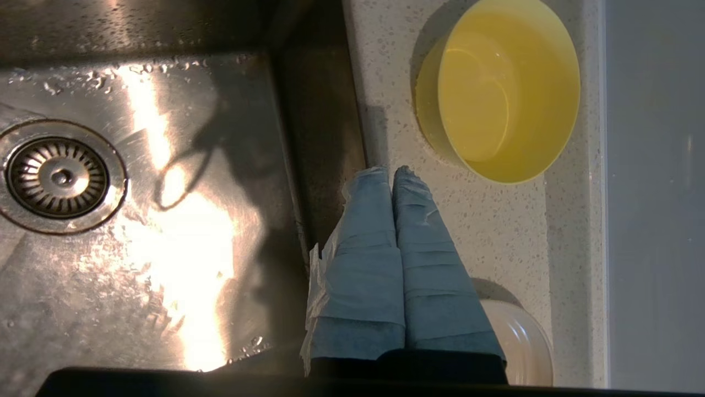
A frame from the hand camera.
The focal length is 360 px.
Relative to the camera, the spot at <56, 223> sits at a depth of 14.7 inches.
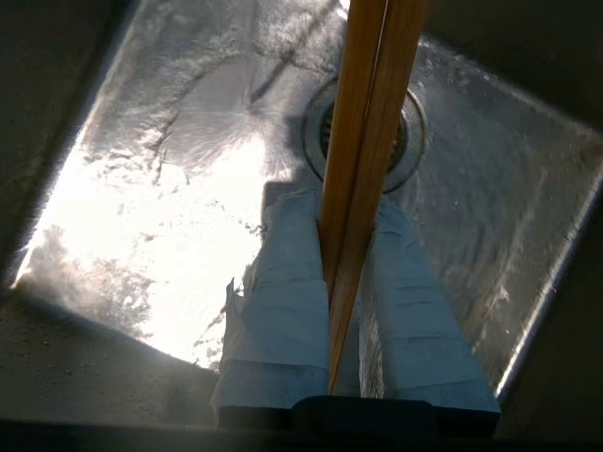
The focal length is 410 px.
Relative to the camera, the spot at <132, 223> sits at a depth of 14.4 inches.
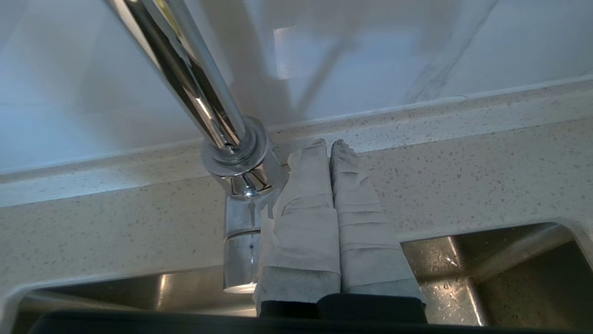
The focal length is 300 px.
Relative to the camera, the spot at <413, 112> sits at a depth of 10.8 inches.
